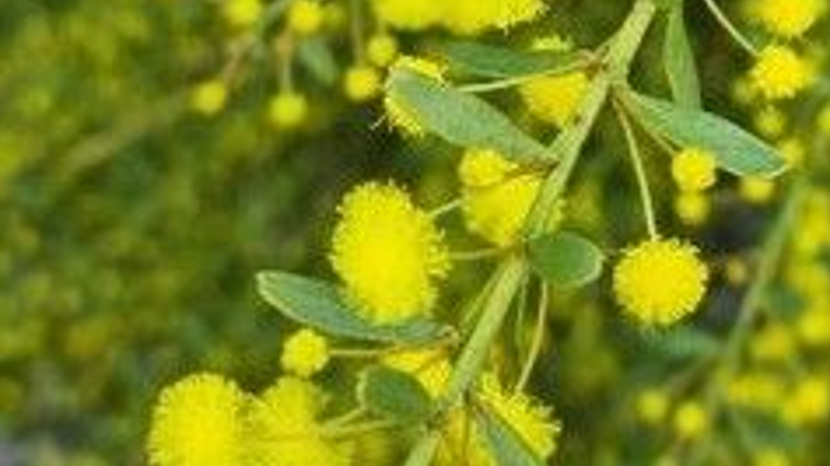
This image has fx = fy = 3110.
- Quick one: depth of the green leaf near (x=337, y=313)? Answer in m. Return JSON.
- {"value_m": 0.218}
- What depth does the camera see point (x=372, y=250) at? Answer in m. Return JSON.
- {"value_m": 0.219}
